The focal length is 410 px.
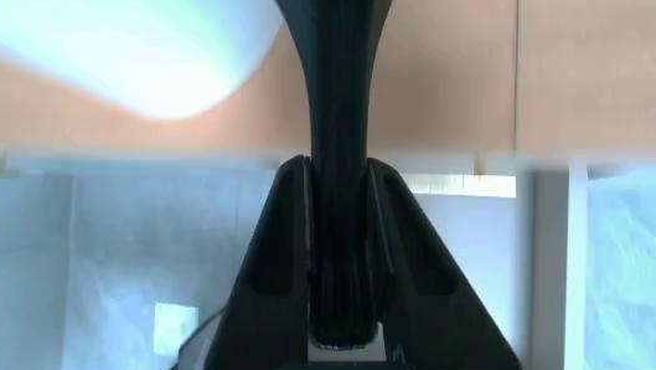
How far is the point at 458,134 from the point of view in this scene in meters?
0.226

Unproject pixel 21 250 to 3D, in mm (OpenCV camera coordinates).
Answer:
(-817, 174, 1021)

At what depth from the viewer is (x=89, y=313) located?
1.163 m

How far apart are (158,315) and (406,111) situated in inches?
43.33

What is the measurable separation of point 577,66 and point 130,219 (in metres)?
1.153

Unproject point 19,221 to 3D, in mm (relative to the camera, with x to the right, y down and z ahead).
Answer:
(-816, 97, 1011)

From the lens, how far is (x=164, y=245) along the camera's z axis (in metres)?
1.098

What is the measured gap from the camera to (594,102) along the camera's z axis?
21.6cm

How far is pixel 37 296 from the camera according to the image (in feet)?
3.537

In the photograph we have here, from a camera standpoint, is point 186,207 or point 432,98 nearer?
point 432,98

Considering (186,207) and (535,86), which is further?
(186,207)

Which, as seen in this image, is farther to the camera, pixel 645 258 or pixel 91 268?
pixel 91 268

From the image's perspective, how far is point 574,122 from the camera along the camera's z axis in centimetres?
21.7

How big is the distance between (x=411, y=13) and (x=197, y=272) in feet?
3.247

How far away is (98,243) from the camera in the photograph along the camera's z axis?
1147 mm

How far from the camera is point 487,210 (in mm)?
568

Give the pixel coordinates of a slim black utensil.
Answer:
(339, 60)

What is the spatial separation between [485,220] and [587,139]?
36.9 centimetres
